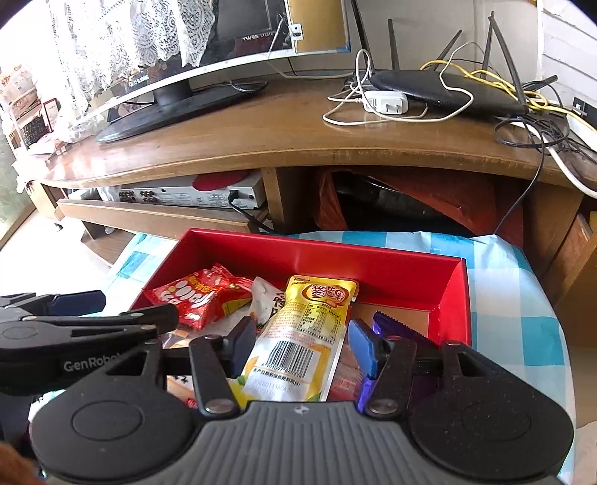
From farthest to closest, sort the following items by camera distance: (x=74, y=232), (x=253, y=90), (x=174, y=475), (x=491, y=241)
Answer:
(x=74, y=232), (x=253, y=90), (x=491, y=241), (x=174, y=475)

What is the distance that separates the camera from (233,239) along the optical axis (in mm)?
280

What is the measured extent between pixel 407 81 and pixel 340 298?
0.33 metres

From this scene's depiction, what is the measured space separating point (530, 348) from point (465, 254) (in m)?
0.13

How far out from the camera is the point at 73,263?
879mm

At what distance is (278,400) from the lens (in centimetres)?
17.4

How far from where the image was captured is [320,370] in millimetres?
194

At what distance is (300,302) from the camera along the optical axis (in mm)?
242

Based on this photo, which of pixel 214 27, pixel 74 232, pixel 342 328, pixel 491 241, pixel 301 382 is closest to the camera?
pixel 301 382

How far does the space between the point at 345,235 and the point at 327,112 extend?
0.16m

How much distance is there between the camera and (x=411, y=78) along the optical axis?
0.33 metres

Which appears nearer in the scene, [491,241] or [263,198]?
[491,241]

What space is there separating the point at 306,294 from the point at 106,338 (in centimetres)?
18.1

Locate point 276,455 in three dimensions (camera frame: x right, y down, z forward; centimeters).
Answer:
(-0.5, 3.6, 4.2)

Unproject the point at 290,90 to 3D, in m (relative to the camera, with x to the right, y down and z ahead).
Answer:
(-0.021, -0.325, 0.464)

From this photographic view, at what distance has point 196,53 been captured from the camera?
37.4cm

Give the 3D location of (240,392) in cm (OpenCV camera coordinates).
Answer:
(-4.3, 9.5, 18.0)

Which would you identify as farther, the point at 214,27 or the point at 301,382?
the point at 214,27

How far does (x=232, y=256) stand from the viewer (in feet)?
0.98

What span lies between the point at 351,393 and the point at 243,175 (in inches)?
11.71

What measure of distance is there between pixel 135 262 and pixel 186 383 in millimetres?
267

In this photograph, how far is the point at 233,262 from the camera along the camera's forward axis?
30.4 centimetres

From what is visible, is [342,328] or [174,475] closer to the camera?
[174,475]
